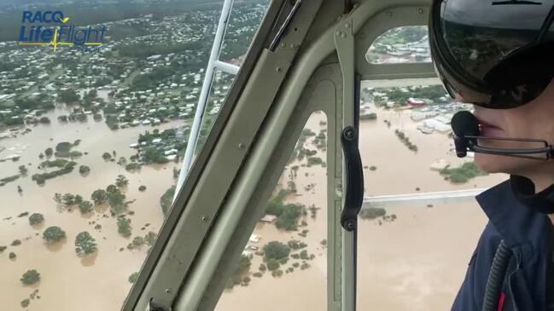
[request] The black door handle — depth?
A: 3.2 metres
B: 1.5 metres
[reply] B
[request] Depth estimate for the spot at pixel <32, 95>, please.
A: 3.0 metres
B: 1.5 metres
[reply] B
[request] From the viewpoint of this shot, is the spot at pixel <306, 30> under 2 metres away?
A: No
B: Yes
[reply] B
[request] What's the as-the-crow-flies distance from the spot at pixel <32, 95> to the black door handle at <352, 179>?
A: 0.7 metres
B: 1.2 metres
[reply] A
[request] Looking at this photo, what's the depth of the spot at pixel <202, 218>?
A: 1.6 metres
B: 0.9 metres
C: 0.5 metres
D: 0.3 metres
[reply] A
